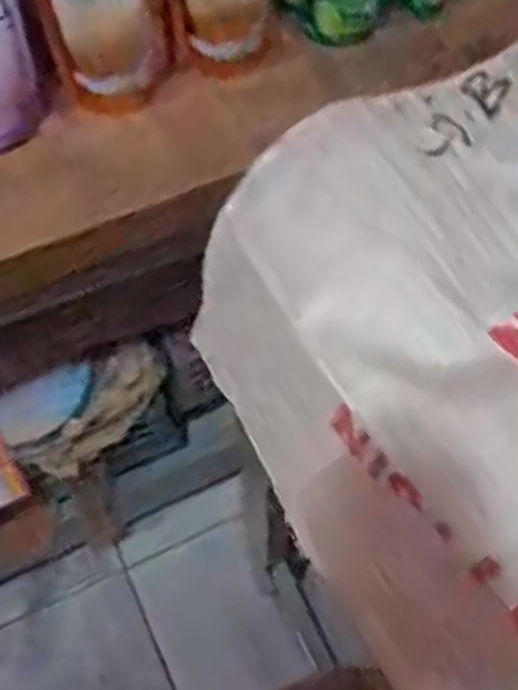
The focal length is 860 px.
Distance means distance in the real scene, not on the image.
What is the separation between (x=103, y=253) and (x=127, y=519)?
69.6 cm

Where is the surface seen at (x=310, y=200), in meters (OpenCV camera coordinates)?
(0.036, -0.099, 0.583)

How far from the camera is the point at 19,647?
54.03 inches

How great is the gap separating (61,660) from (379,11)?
3.555ft

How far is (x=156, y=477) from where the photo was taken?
4.429ft

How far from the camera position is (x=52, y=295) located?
0.801 meters

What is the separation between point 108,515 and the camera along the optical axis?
1361 millimetres

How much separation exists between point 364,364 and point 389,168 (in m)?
0.133

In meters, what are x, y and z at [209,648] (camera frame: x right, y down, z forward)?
(-0.079, 0.496, 1.428)

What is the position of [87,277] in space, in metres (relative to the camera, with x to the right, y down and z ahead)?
(-0.159, -0.063, 0.802)

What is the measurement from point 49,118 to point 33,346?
43.8cm

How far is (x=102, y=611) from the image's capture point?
55.09 inches

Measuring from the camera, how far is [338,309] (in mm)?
578

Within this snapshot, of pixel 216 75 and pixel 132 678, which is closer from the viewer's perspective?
pixel 216 75

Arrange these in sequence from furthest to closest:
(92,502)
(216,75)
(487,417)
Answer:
(92,502) → (216,75) → (487,417)

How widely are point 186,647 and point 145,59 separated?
38.49 inches

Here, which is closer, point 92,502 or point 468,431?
point 468,431

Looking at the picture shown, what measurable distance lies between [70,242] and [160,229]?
0.275 ft

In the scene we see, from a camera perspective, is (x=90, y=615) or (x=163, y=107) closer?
(x=163, y=107)

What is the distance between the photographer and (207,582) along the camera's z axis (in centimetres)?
142.0

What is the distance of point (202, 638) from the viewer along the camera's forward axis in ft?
4.682

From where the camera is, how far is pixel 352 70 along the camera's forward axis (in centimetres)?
89.8

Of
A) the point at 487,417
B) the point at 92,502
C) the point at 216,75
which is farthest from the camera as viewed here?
the point at 92,502
